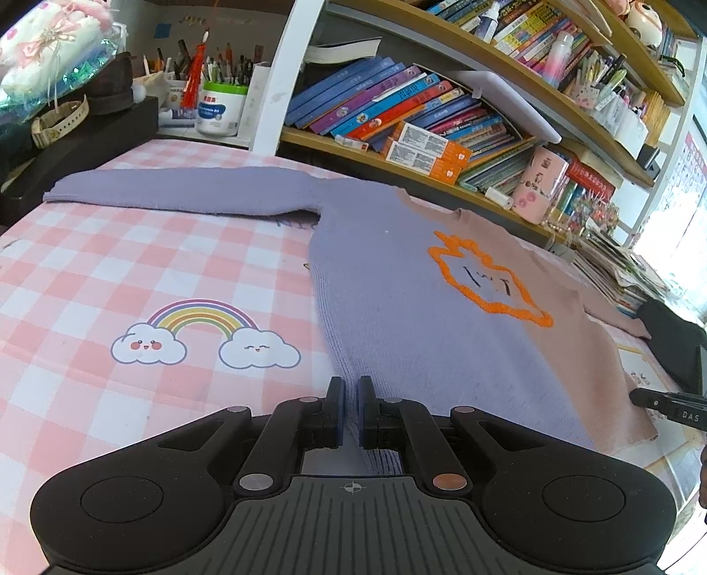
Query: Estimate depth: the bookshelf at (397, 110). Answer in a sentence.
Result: That's 53.7 cm.
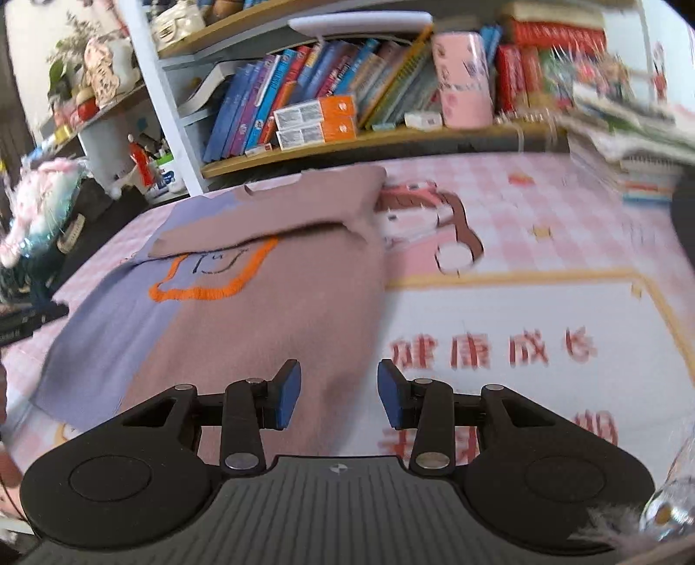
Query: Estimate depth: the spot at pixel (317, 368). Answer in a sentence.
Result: That's 19.3 cm.
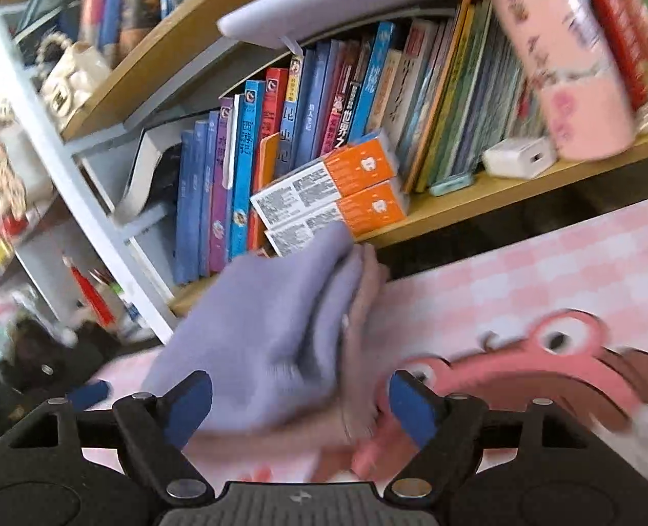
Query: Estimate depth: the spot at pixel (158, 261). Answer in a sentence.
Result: That's 51.0 cm.
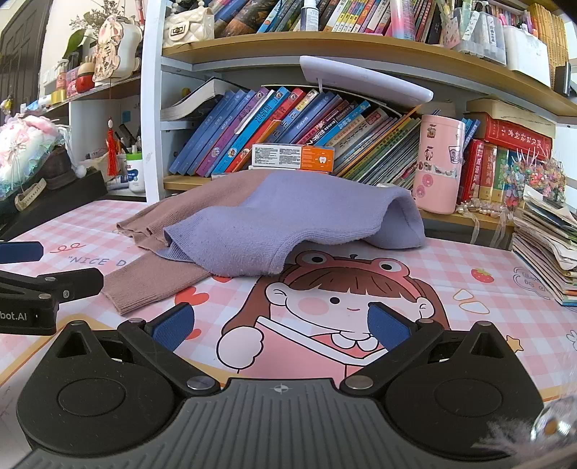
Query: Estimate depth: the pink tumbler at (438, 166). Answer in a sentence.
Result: That's 36.5 cm.
